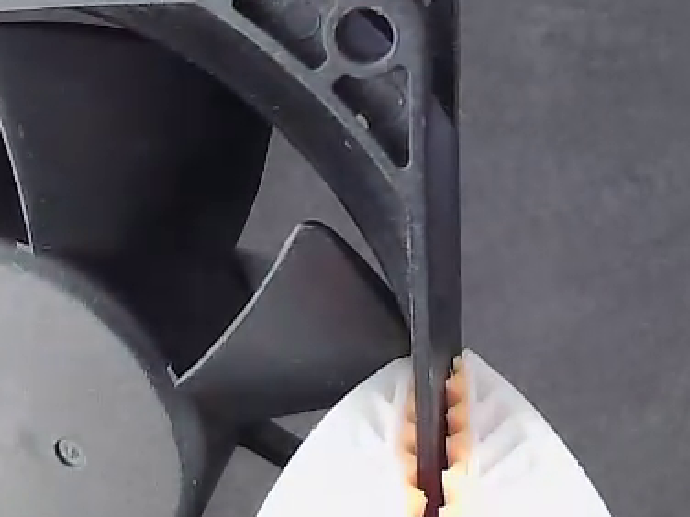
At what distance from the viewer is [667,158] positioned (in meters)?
0.284

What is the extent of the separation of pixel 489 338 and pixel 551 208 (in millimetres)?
44

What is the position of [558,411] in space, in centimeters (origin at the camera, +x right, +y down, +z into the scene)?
(6.4, 4.7, 29.8)

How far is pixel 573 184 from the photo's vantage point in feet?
0.965

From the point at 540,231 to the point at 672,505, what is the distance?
0.308ft

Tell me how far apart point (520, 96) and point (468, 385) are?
18.0 cm

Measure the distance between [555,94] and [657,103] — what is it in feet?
0.103

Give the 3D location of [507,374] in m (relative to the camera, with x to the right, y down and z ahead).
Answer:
(0.049, 0.036, 0.303)

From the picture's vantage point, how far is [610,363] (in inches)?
11.50

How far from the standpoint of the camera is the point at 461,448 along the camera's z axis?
124 millimetres

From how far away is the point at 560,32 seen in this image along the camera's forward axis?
0.962 ft

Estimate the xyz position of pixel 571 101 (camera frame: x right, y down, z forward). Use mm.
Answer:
(67, -47, 293)

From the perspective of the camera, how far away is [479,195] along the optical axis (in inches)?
11.95

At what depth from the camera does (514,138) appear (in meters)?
0.300

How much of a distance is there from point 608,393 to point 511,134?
0.273 ft

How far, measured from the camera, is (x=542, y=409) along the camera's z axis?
30.0 cm

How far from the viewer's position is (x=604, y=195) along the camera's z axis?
0.291m
